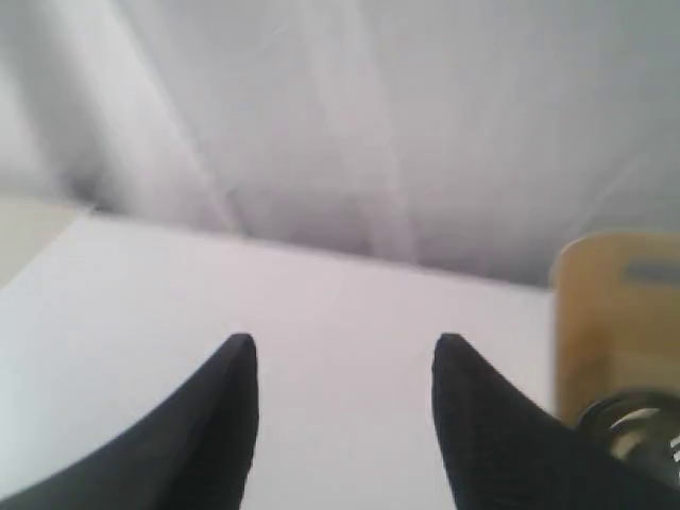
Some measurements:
<question>How far does the camera sit from the black circle at (650, 402)? Reply in plain English.</question>
<answer>Around 0.382 m.</answer>
<question>How far do you reckon the black circle at (650, 402) is from the pale curtain at (373, 105)? Reply in plain English.</question>
<answer>Around 0.340 m.</answer>
<question>How far from the spot at (173, 113) is the spot at (536, 240)? Reply in plain English.</question>
<answer>That's roughly 0.434 m.</answer>
<question>How far back from the lens is the pale curtain at (373, 105)? Reply in plain English.</question>
<answer>Roughly 0.515 m from the viewpoint.</answer>
<question>From the camera, how far is the spot at (536, 240)? Reply in plain English.</question>
<answer>Approximately 0.572 m.</answer>
<question>Need depth of the spot at (173, 113) from the camera. Reply in plain English.</question>
<answer>I'd estimate 0.610 m.</answer>
<question>How much is the distance from the spot at (143, 159) to the spot at (506, 157)? Reply in plain English.</question>
<answer>Estimated: 0.450 m.</answer>
